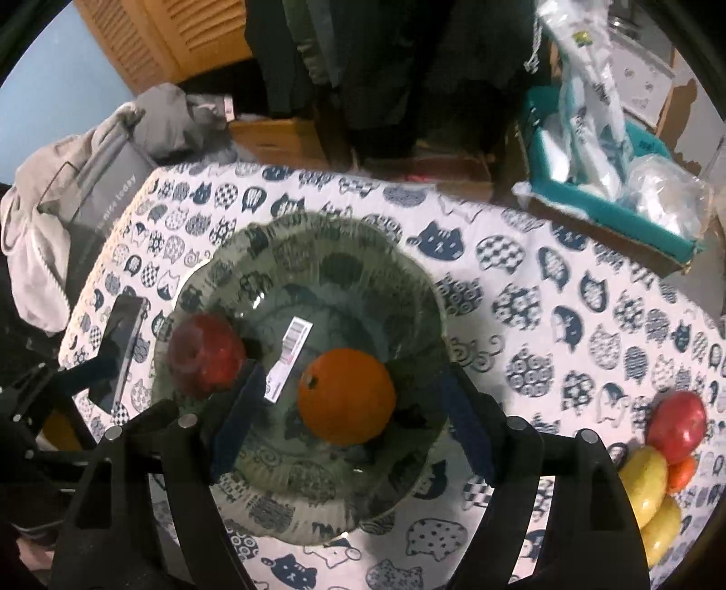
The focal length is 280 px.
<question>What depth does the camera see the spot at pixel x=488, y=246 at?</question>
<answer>20.8 centimeters</answer>
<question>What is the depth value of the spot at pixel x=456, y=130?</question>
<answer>50.3 centimeters</answer>
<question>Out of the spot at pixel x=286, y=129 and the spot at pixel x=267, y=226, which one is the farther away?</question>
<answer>the spot at pixel x=286, y=129</answer>
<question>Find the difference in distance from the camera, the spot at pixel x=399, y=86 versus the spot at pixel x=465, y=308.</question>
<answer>13.0 centimeters</answer>
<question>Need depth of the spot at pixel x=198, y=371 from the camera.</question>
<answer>18.1 centimeters</answer>
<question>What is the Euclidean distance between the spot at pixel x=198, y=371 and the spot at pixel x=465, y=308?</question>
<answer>20.4 centimeters</answer>
